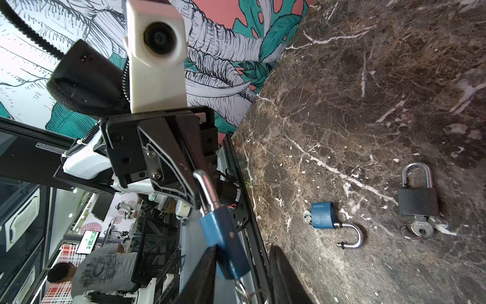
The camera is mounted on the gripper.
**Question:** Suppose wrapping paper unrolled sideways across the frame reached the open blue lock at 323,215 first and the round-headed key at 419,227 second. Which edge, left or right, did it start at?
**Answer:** left

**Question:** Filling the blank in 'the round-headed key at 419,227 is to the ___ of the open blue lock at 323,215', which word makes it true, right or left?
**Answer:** right

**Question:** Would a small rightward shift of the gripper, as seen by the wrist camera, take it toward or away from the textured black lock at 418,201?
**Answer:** toward

